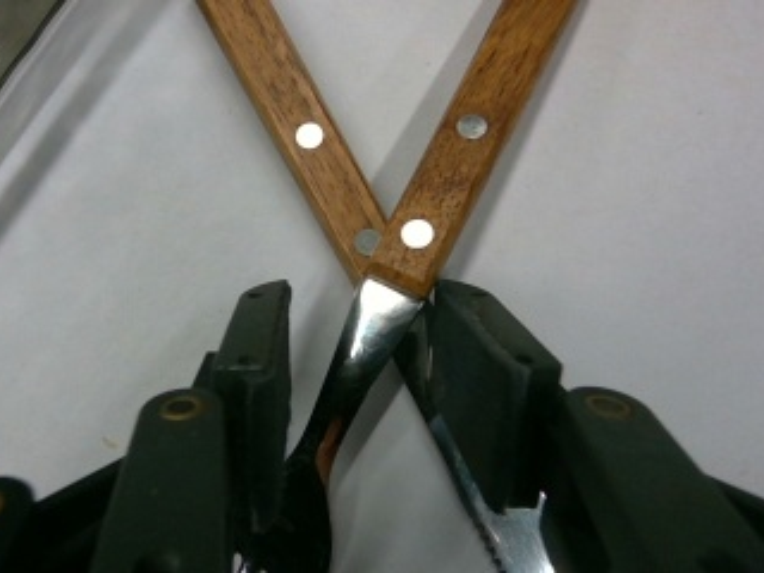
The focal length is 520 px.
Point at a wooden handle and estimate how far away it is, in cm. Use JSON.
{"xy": [521, 37], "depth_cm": 11.3}
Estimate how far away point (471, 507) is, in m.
0.107
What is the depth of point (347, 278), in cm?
12.1
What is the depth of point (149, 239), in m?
0.127
